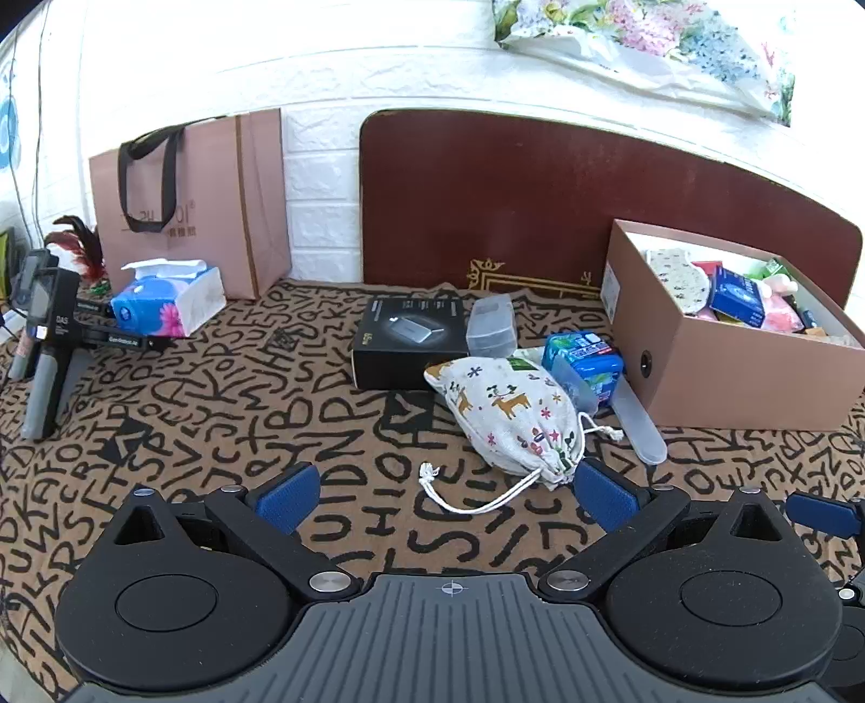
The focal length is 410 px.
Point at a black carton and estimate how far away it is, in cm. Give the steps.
Pixel: (408, 344)
Opposite edges: (352, 343), (466, 341)
Span in pixels = √((466 − 352)² + (343 − 341)²) = 114 px
Real span ≈ 10.0 cm
Depth = focal length × real span ÷ span in pixels = 410 × 10.0 ÷ 114 = 36.0 cm
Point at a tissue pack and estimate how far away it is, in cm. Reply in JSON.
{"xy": [167, 303], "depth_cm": 38.9}
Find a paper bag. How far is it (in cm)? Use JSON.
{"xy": [194, 200], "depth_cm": 41.9}
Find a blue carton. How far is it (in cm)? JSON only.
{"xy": [738, 298], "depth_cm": 29.5}
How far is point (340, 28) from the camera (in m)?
0.390
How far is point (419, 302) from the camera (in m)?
0.412
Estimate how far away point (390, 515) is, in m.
0.255
